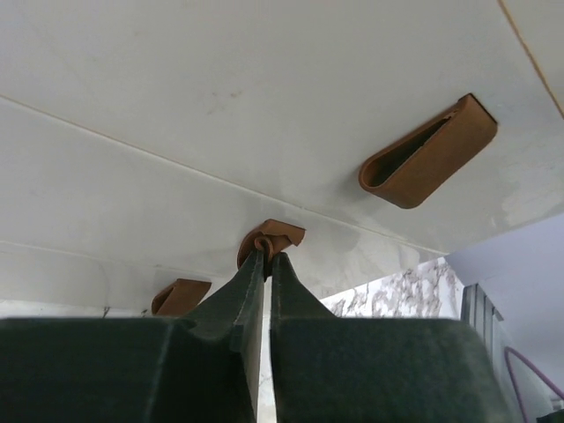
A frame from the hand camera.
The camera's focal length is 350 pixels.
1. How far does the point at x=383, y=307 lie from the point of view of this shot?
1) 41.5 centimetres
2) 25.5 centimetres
1)
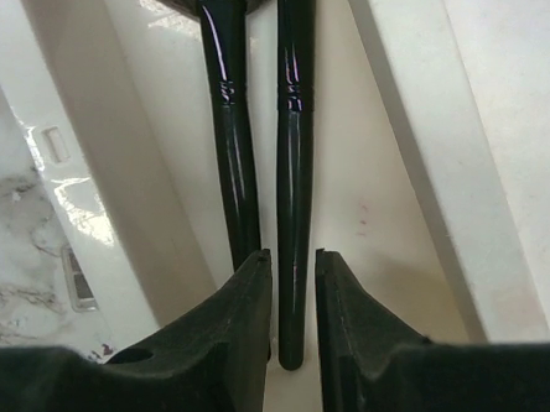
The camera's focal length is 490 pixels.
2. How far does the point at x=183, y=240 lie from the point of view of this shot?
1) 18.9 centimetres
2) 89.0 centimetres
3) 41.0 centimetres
1)
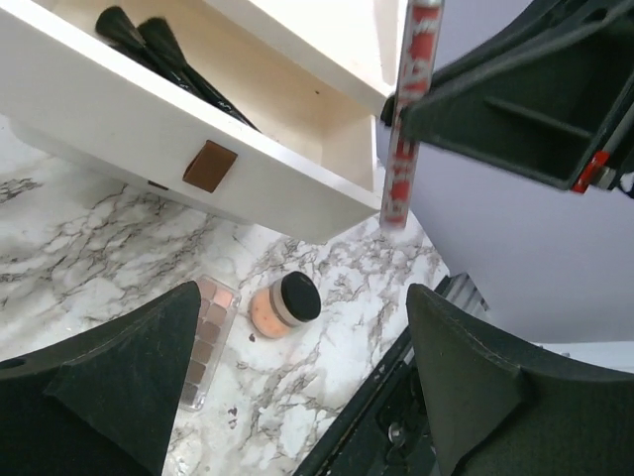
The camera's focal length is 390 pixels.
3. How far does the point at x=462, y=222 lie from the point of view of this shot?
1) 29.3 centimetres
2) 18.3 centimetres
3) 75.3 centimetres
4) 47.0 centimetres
3)
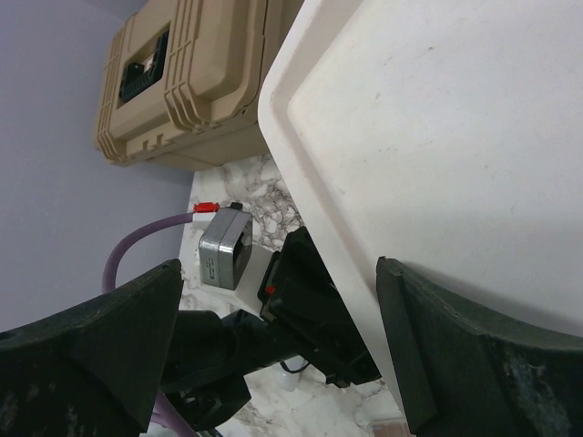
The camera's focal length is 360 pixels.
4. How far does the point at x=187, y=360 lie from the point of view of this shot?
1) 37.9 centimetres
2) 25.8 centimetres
2)
